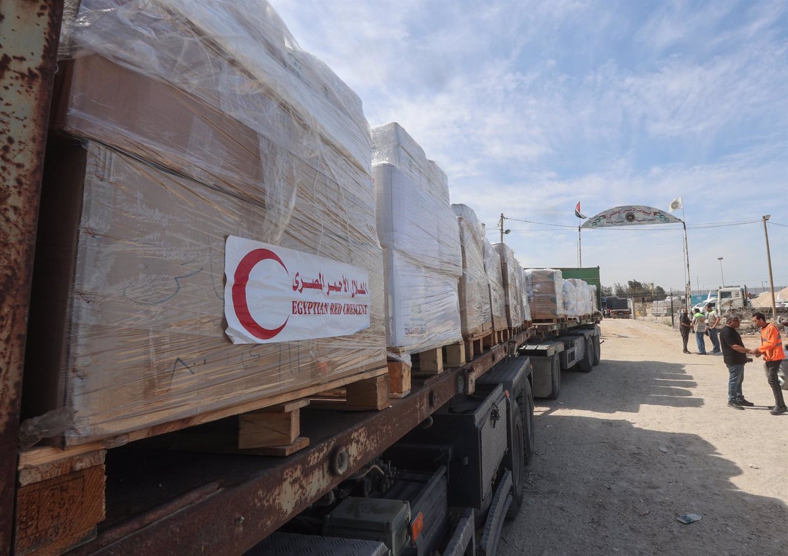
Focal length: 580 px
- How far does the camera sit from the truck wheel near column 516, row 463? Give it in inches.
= 170.5
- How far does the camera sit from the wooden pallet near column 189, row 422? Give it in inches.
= 61.5
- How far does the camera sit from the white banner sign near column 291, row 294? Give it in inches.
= 72.9
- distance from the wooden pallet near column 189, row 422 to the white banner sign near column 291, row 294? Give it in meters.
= 0.494
